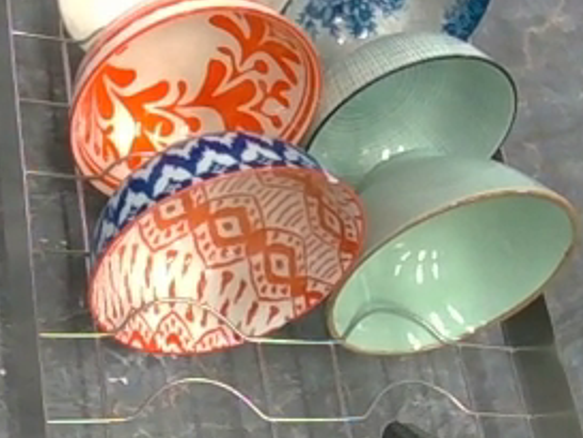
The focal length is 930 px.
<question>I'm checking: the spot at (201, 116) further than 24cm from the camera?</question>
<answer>yes</answer>
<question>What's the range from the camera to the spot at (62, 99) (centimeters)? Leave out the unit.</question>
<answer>48.4</answer>
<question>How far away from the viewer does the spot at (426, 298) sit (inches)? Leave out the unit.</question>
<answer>19.2</answer>
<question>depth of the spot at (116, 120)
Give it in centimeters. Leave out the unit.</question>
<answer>43.6</answer>
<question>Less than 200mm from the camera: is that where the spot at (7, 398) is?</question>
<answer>no</answer>
